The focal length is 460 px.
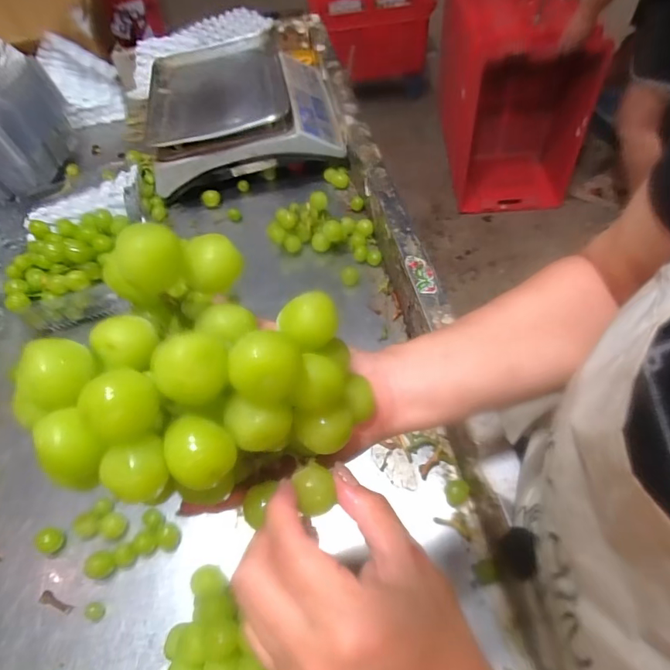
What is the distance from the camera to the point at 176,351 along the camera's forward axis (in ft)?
0.574

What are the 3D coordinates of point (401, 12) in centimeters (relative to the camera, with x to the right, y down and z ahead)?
(31.5, -149.3, 223.0)

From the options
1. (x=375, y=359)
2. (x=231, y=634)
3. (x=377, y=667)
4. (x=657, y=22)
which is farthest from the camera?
(x=657, y=22)

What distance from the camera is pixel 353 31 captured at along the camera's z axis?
2.140m

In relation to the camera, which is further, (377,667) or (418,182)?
(418,182)

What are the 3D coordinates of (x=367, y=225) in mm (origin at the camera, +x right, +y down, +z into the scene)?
(51, -168, 726)

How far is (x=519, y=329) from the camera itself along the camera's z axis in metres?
0.302

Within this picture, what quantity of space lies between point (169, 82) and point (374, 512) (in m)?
0.873

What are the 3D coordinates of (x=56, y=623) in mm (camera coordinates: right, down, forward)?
(-271, 282, 439)

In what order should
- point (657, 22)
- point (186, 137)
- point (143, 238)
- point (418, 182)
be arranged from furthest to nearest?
point (418, 182), point (657, 22), point (186, 137), point (143, 238)

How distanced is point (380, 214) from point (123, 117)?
647 millimetres

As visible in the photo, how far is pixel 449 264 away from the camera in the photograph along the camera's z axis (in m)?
1.881

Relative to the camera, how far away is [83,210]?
722mm

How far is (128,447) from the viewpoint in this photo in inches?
6.95

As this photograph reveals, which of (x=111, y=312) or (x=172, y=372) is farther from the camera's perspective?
(x=111, y=312)

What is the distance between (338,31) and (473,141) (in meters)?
0.777

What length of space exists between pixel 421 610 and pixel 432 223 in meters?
1.938

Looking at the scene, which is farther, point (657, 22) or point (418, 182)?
point (418, 182)

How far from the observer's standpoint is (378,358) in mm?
277

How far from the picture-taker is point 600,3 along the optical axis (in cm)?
127.8

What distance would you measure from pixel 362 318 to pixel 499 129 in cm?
173.8

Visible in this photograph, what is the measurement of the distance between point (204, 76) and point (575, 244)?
153.7cm

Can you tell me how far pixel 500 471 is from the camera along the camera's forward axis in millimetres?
408
